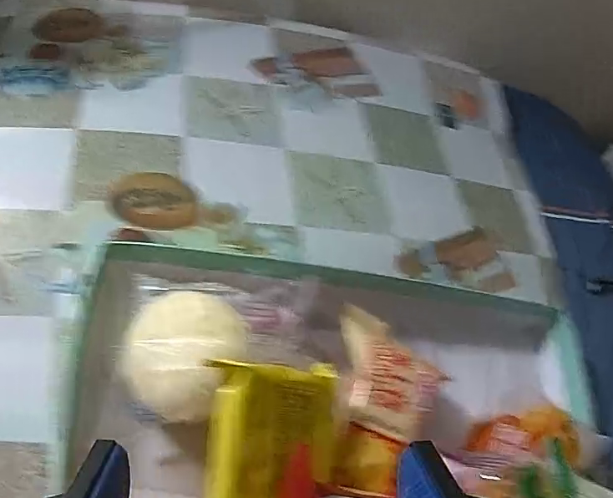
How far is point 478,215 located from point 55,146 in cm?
28.8

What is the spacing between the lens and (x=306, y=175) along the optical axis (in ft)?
1.05

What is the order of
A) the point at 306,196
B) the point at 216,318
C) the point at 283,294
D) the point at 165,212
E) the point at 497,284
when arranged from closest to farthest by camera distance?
1. the point at 216,318
2. the point at 283,294
3. the point at 165,212
4. the point at 306,196
5. the point at 497,284

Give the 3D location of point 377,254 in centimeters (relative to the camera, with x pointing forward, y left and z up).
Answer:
(30.9, -4.3, -0.3)

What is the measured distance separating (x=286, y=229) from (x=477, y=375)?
0.14 m

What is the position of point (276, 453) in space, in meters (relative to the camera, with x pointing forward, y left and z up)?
(0.170, 0.010, -0.071)

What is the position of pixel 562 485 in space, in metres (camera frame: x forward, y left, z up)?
(0.186, -0.114, -0.097)

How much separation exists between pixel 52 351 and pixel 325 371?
125 millimetres

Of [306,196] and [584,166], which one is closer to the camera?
[306,196]

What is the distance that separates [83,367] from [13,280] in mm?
68

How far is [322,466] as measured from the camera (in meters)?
0.18

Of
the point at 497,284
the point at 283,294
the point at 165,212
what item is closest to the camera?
the point at 283,294

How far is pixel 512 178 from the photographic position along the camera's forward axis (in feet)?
1.33

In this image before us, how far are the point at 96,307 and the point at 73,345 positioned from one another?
0.02 meters

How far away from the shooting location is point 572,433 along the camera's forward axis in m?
0.23

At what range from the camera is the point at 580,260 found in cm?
39.7

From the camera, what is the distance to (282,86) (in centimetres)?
35.8

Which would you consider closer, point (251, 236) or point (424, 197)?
point (251, 236)

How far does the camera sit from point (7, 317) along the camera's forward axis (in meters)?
0.21

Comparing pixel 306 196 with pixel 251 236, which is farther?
pixel 306 196

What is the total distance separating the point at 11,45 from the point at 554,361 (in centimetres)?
42.8

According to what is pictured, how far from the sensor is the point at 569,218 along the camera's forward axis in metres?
0.42

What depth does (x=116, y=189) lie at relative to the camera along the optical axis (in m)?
0.27
